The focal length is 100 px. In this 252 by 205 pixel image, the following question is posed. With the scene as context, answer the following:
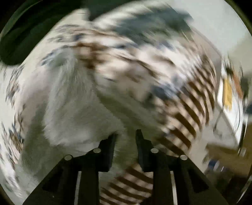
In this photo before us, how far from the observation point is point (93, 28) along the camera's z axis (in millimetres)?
260

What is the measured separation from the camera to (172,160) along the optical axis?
0.065 meters

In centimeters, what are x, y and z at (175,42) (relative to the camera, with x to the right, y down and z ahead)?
(17.6, -22.6, 25.0)

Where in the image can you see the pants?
(67, 102)

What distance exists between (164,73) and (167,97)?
2.66 inches

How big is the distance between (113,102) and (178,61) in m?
0.224

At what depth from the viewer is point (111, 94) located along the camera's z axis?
0.725 ft

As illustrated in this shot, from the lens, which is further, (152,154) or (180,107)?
(180,107)

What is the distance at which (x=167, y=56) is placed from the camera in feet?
0.782

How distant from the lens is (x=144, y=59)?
23.7 cm

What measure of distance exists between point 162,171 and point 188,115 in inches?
8.36

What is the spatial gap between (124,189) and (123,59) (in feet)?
1.133

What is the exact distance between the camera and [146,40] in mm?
246

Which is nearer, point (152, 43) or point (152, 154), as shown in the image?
point (152, 154)

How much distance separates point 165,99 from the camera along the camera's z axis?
0.723ft

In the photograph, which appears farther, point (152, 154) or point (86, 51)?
point (86, 51)

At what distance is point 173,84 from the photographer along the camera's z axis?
0.226 m

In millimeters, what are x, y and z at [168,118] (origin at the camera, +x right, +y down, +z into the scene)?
(103, 29, 212)
